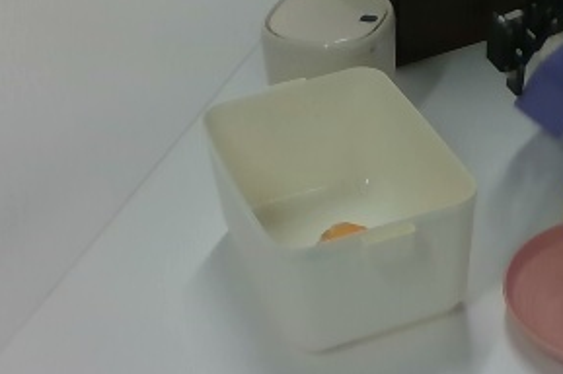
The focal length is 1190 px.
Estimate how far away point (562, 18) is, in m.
1.159
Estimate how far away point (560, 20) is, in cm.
114.7
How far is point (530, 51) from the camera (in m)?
1.164
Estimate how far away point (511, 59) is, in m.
1.164
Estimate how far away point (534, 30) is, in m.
1.154
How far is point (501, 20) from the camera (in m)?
1.135
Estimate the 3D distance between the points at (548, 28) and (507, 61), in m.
0.051
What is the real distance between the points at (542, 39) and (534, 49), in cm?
1.2
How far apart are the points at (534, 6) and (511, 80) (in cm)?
9.2
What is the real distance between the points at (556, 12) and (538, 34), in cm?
2.6
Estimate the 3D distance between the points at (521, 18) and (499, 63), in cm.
5.0
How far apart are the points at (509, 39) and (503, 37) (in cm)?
0.8
